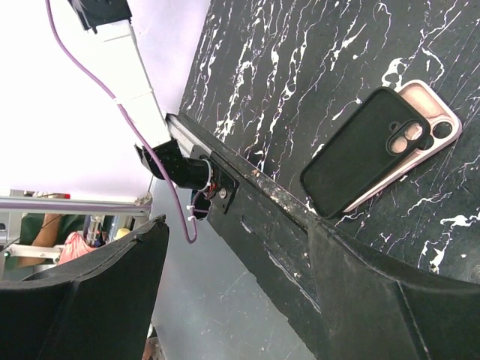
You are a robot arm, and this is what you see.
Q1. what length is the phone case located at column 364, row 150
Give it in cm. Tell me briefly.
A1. Probably 15 cm.

